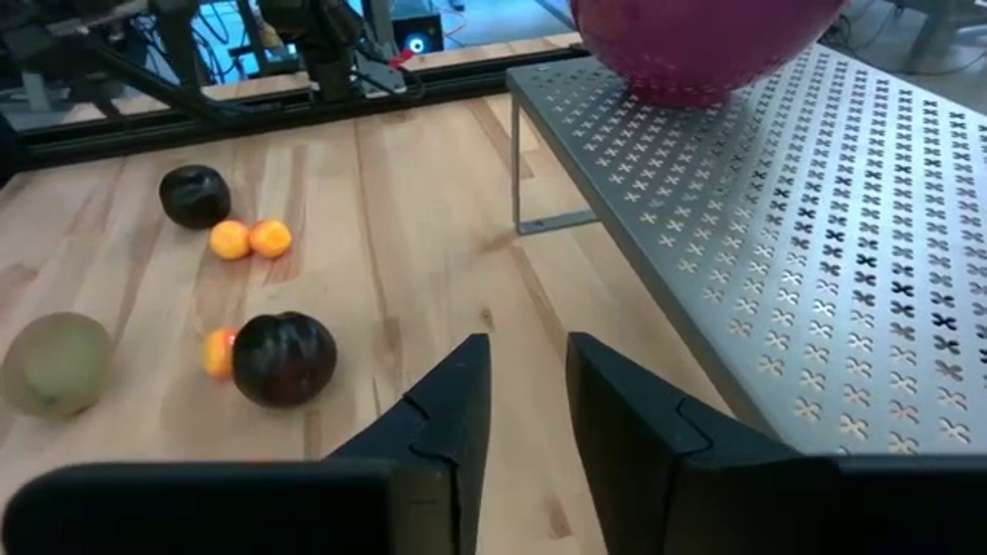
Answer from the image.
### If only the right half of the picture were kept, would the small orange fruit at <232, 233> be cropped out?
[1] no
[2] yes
[2]

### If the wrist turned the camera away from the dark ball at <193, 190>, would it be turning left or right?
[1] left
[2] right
[2]

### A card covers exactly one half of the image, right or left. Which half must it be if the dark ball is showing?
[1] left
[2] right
[2]

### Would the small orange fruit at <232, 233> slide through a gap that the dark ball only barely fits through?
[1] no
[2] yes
[2]

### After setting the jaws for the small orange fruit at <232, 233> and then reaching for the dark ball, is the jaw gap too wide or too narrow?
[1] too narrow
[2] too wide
[1]

